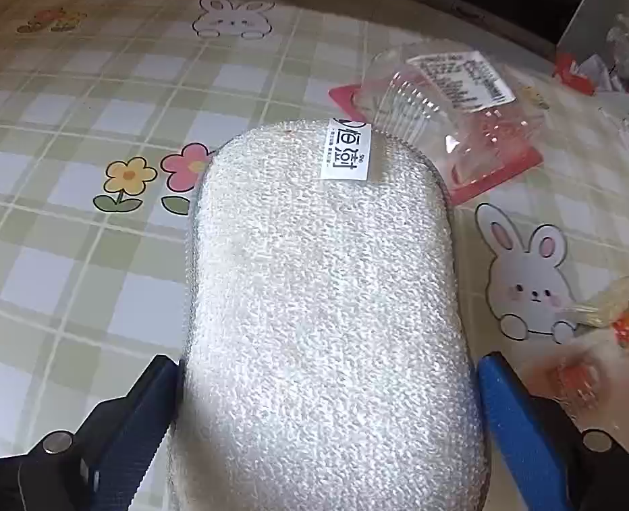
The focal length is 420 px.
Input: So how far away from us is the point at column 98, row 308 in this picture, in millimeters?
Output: Close to 172 mm.
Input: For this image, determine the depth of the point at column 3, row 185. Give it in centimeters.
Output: It's 19.5 cm away.
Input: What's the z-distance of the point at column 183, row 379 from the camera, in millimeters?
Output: I'd say 108 mm.
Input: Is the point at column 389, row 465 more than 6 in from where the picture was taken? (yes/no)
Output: no
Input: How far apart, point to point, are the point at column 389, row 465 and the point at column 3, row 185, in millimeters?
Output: I get 247 mm.
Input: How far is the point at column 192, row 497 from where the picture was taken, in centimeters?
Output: Close to 8.9 cm.
